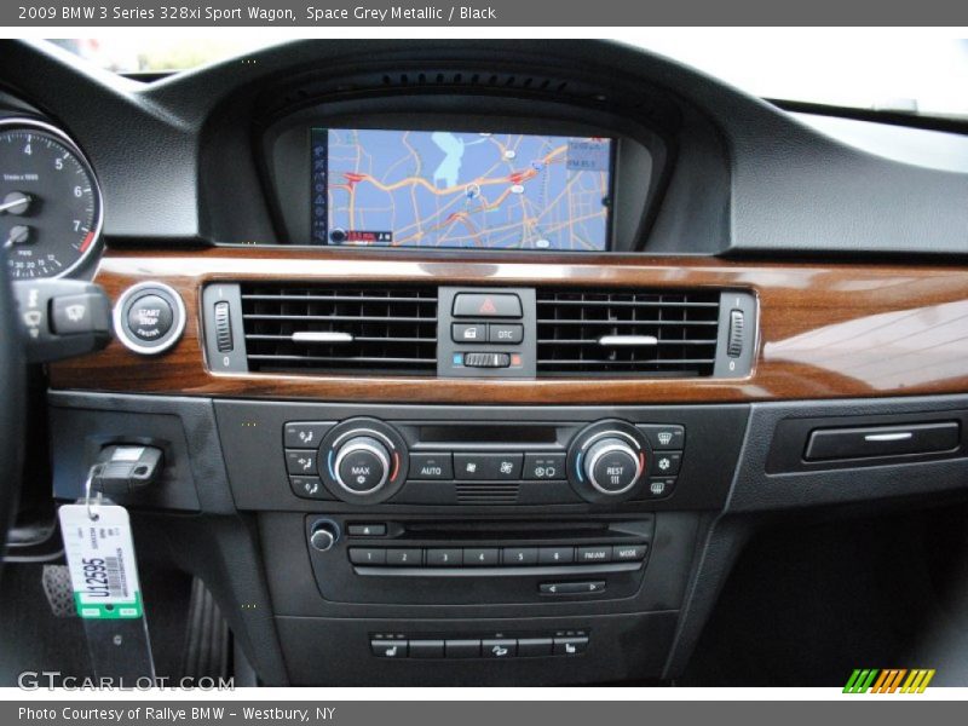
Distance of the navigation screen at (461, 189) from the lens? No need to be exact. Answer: 66 cm
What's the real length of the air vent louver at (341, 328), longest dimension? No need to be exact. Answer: 12 cm
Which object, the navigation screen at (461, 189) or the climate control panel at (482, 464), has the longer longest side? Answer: the climate control panel
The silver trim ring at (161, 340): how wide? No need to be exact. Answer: 5 cm
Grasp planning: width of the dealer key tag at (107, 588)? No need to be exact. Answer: 4 cm
